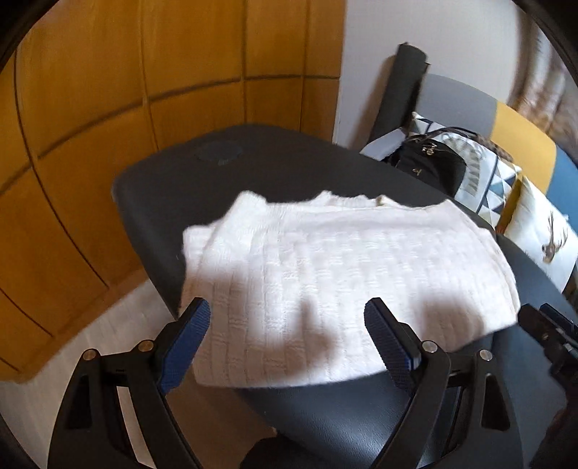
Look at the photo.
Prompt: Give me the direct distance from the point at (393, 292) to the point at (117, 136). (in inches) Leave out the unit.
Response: 28.2

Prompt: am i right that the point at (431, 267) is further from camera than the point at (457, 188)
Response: No

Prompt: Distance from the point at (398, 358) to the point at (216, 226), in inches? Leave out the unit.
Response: 10.3

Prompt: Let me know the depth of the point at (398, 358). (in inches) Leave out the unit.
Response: 2.8

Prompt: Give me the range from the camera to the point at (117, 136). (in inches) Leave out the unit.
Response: 17.2

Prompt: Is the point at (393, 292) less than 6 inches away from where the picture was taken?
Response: No

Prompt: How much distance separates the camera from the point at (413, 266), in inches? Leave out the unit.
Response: 9.3

